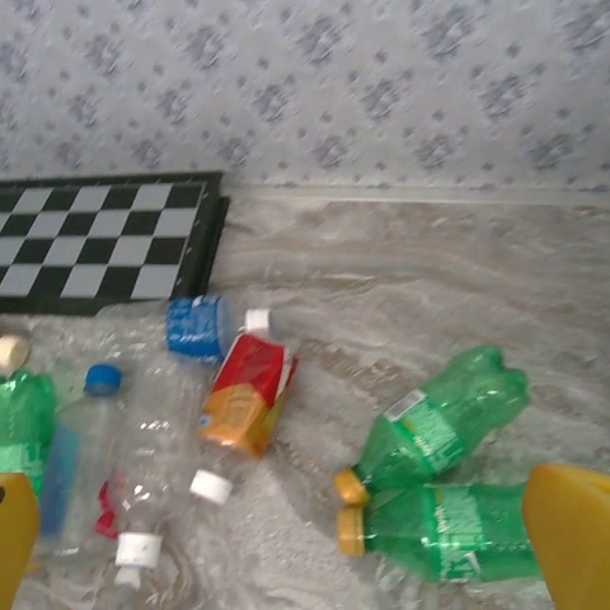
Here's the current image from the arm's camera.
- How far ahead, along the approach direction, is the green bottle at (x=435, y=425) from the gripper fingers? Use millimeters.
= 209
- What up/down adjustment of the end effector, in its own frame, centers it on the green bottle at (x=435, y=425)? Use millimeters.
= 152 down
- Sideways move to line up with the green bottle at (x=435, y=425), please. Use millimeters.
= 112 to the right
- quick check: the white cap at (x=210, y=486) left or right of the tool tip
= left
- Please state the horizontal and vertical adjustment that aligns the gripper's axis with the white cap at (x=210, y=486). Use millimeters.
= 48 to the left / 207 down
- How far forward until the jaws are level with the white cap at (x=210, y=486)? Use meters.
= 0.207
